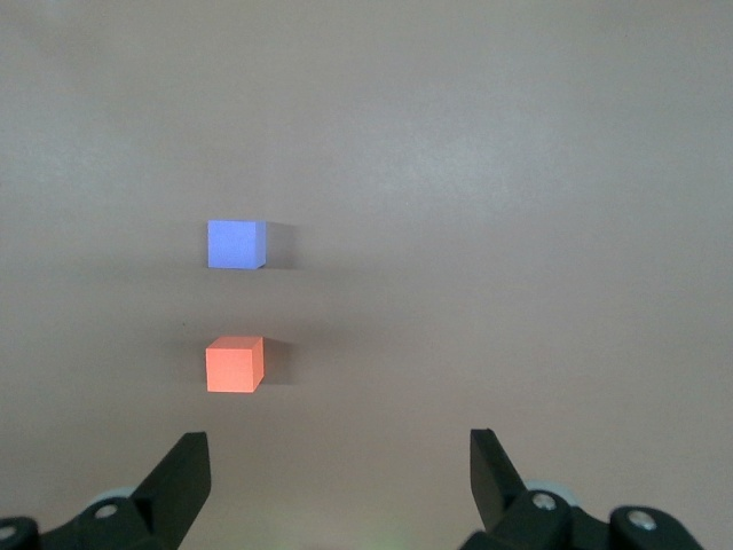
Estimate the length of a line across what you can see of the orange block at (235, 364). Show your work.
True size ≈ 7.8 cm
Edge pixels: (235, 336), (235, 392)
Size in the image = 392 − 336 = 56 px
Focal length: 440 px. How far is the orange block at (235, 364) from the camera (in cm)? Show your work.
Distance = focal length × true size / size in the image = 440 × 7.8 / 56 = 61.3 cm
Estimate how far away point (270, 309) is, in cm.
63.5
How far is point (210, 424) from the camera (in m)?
0.667
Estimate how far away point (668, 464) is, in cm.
66.2
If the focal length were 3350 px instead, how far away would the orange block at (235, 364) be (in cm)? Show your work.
Distance = focal length × true size / size in the image = 3350 × 7.8 / 56 = 466.6 cm
